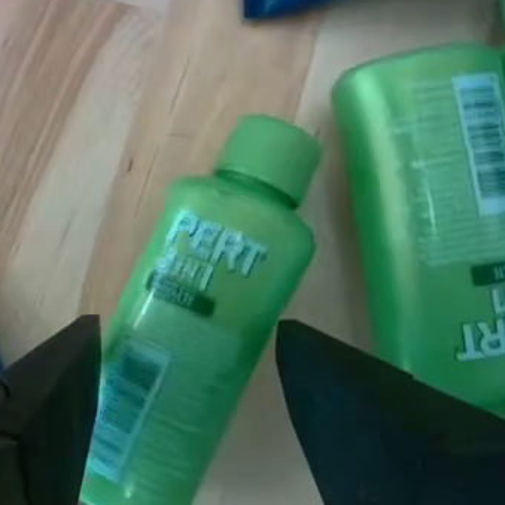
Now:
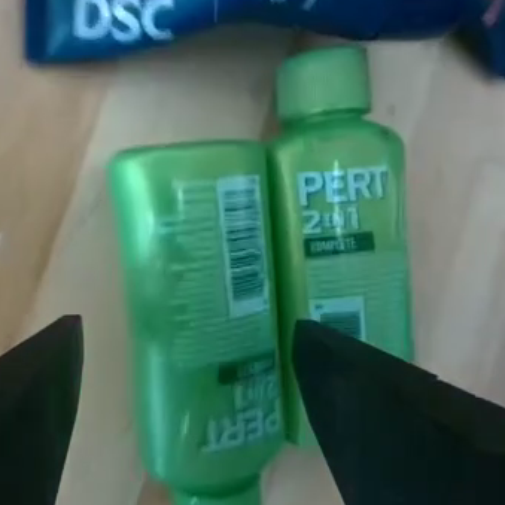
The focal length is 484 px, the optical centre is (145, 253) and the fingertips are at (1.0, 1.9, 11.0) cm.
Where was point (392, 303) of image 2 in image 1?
out of view
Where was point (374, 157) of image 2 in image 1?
out of view
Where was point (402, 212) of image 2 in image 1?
out of view
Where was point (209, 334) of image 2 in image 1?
[458, 232]
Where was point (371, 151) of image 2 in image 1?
out of view
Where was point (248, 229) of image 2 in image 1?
[491, 126]
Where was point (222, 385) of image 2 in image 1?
[477, 287]
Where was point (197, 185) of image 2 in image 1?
[430, 85]
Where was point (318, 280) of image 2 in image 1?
out of view
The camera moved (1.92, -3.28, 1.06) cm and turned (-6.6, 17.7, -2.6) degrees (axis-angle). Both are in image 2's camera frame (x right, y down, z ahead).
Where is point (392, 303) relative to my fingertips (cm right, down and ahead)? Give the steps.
In image 1: out of view, so can't triangulate
Depth ≈ 11.8 cm
Right of the camera = (x - centre x) · depth / focal length = (392 - 145) · 11.8 / 484 = 6.0 cm
Down from the camera = (y - centre y) · depth / focal length = (303 - 253) · 11.8 / 484 = 1.2 cm
Offset = (right, down, depth) - fingertips = (6.0, 1.2, 11.8) - (1.0, 1.9, 11.0) = (5.0, -0.7, 0.8) cm
If I closed now, would that point be between the fingertips? no
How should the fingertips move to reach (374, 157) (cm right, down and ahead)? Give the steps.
In image 1: out of view, so can't triangulate
Depth ≈ 11.6 cm
Right of the camera = (x - centre x) · depth / focal length = (374 - 145) · 11.6 / 484 = 5.5 cm
Down from the camera = (y - centre y) · depth / focal length = (157 - 253) · 11.6 / 484 = -2.3 cm
Offset = (right, down, depth) - fingertips = (5.5, -2.3, 11.6) - (1.0, 1.9, 11.0) = (4.5, -4.2, 0.6) cm
If I closed now, would that point be between the fingertips? no
